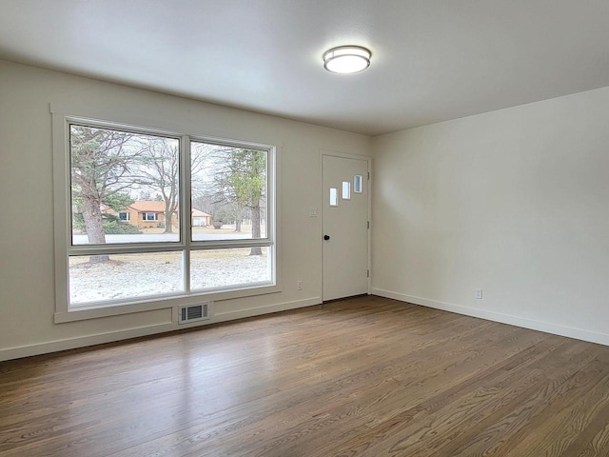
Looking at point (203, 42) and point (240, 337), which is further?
point (240, 337)

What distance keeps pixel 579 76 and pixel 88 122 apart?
15.1 feet

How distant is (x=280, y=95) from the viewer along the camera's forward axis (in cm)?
383

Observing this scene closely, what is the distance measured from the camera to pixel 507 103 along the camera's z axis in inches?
157

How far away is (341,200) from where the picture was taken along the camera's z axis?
5.43 metres

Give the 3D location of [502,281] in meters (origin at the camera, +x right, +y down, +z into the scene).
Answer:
(2.36, 0.63, 4.25)

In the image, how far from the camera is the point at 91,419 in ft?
7.20

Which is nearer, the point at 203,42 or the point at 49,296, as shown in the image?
the point at 203,42

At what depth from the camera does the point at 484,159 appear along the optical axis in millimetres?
4379

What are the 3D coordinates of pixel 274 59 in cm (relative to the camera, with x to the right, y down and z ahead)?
(-25, -138, 293)

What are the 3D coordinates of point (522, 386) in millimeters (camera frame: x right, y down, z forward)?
(1618, 1166, 2645)

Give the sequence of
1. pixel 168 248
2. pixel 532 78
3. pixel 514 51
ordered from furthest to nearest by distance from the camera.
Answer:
pixel 168 248 → pixel 532 78 → pixel 514 51

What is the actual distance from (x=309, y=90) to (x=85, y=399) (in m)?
3.25

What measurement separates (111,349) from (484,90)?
4435 millimetres

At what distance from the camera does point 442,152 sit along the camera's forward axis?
4820 millimetres

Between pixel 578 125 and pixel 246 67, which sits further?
pixel 578 125

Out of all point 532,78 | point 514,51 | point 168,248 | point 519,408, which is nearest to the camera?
point 519,408

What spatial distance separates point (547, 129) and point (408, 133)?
180 cm

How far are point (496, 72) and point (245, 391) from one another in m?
3.37

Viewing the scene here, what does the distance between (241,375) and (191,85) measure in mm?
2749

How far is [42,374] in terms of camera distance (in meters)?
2.80

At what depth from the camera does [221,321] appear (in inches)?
167

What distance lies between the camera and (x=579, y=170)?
3.64 meters
